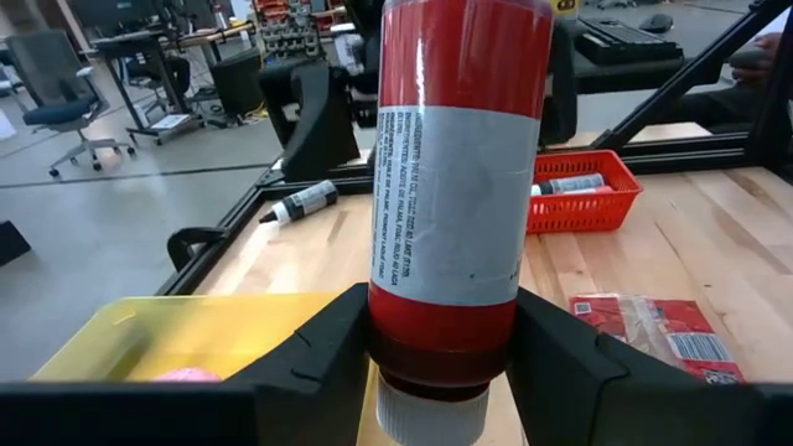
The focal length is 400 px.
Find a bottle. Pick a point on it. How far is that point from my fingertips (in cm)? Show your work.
Where the fingertips would meet: at (437, 297), depth ≈ 11.0 cm
Bottle: at (461, 186), depth ≈ 7.3 cm
Forward = object depth - fingertip depth = 7.3 - 11.0 = -3.7 cm
Right of the fingertips ≈ 0.1 cm
Down from the fingertips ≈ -2.6 cm
Straight-line distance = √(forward² + right² + down²) = √((-3.7)² + 0.1² + (-2.6)²) = 4.5 cm
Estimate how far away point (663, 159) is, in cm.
55.9
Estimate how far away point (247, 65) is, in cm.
432.7
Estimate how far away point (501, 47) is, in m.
0.069
